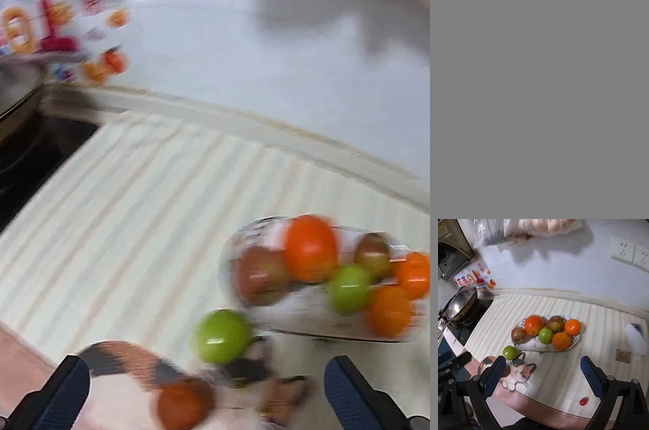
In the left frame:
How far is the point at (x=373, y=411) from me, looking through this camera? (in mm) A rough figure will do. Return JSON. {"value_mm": 69}
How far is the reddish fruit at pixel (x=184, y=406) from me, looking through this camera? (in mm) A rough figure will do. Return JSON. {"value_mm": 247}
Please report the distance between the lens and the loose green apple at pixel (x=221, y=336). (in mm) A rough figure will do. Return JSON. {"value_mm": 294}
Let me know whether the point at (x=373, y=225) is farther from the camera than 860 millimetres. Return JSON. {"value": false}
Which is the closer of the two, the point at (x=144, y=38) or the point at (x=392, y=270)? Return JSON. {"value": "point at (x=392, y=270)"}
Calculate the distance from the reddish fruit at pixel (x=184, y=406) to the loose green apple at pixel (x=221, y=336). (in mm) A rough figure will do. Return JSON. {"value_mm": 79}
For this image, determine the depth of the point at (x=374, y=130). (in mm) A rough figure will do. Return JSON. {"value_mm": 447}
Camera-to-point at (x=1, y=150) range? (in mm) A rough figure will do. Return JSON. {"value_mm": 427}
